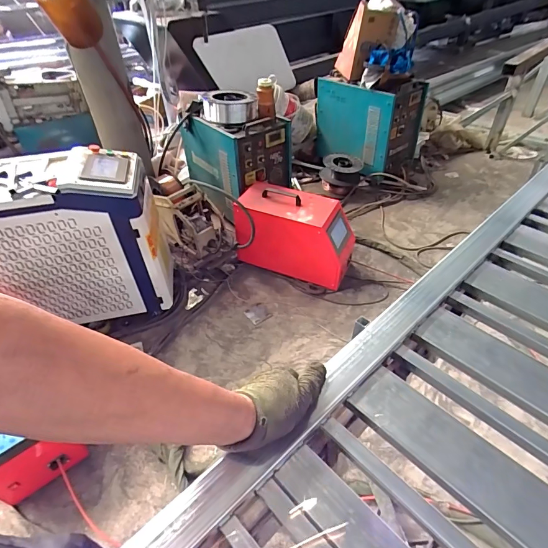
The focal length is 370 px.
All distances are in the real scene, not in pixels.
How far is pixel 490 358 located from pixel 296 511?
0.35m

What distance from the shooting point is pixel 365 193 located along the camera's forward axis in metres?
2.63

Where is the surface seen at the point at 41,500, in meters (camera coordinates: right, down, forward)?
(-0.716, 0.697, 1.146)

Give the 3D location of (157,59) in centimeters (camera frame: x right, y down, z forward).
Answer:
(-77.2, -142.2, 246.6)

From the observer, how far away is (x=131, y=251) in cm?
146.6

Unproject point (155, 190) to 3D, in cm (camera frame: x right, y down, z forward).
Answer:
(-60.9, -43.0, 191.5)

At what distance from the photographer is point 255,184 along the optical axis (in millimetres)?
1961

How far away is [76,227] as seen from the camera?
1344mm

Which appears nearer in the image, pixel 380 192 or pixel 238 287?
pixel 238 287

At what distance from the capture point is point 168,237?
201.0 centimetres

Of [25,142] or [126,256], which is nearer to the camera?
[126,256]

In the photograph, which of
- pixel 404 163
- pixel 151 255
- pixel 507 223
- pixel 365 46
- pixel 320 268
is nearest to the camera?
pixel 507 223

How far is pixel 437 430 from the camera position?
1.529ft

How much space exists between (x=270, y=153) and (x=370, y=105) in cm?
83.9

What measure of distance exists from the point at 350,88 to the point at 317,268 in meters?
1.32

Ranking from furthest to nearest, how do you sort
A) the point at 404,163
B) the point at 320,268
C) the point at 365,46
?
the point at 404,163
the point at 365,46
the point at 320,268

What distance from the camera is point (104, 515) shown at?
1140mm

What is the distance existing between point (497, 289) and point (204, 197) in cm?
150.8

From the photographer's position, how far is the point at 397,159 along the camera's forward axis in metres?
2.68

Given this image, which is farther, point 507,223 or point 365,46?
point 365,46

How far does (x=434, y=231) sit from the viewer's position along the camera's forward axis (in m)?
2.29

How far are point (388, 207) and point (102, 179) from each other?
1.78m

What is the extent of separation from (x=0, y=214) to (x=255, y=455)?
1.28m
